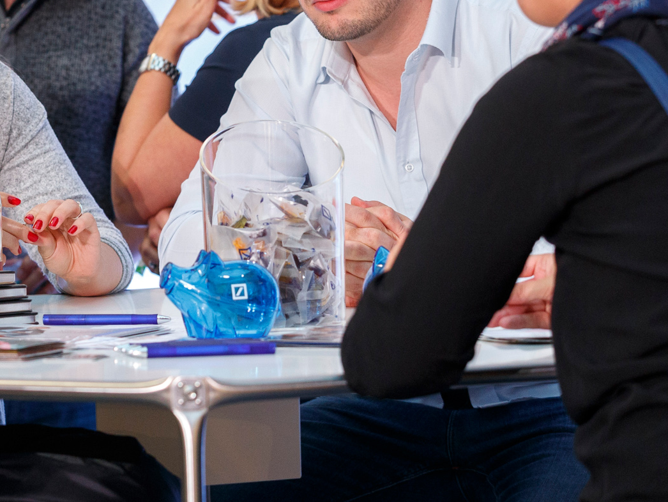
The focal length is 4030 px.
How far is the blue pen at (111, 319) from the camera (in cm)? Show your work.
Opposite edges: (40, 320), (168, 319)
Real span across the view ≈ 12.1 cm
Apparent span = √((168 − 40)² + (320 − 319)²) = 128 px
Depth = focal length × real span ÷ apparent span = 4030 × 12.1 ÷ 128 = 381.0 cm
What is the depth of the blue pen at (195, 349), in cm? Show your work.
Opposite edges: (117, 350), (276, 345)
Real span across the view ≈ 14.4 cm
Apparent span = √((276 − 117)² + (350 − 345)²) = 159 px
Depth = focal length × real span ÷ apparent span = 4030 × 14.4 ÷ 159 = 365.0 cm
